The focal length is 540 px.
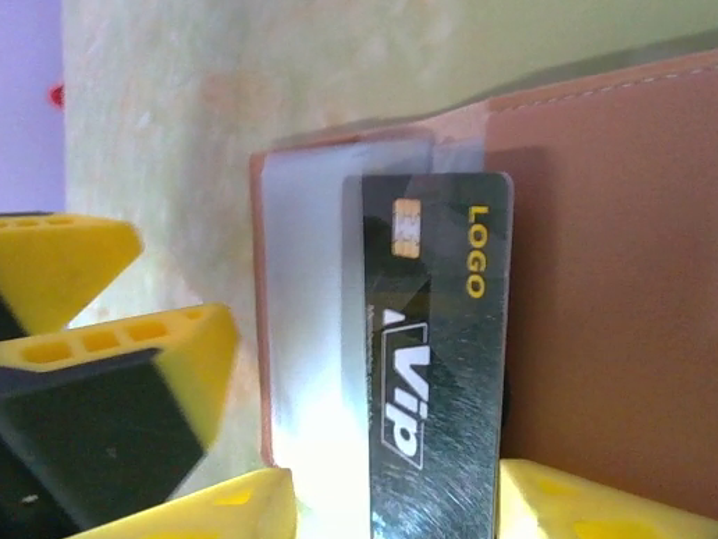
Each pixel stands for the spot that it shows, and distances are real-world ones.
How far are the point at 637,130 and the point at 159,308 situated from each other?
0.27m

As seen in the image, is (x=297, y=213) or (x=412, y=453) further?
(x=297, y=213)

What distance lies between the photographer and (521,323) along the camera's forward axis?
0.329 feet

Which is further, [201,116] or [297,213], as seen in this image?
[201,116]

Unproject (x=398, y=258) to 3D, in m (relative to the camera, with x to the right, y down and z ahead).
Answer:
(0.008, -0.002, 0.103)

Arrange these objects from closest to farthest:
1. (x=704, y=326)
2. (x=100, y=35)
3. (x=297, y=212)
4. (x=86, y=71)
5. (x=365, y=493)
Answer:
(x=704, y=326)
(x=365, y=493)
(x=297, y=212)
(x=100, y=35)
(x=86, y=71)

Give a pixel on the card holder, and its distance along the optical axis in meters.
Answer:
(658, 248), 0.079 meters

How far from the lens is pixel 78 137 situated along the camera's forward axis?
0.48 meters

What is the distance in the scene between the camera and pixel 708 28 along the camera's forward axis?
0.237 ft

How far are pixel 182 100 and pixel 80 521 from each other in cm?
18.5

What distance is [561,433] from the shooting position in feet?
0.31

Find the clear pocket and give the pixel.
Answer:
(313, 288)

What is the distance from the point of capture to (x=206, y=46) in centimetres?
22.6

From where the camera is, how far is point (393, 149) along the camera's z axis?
4.92 inches

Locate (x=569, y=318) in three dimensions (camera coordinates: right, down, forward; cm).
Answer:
(3.7, 0.8, 9.2)

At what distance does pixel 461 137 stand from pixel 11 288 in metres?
0.20

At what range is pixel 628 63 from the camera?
8.2 centimetres

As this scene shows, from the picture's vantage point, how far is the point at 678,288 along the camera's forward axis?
7.7cm

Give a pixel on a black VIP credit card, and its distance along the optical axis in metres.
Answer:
(439, 373), 0.096 metres

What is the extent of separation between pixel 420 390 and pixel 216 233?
0.491ft
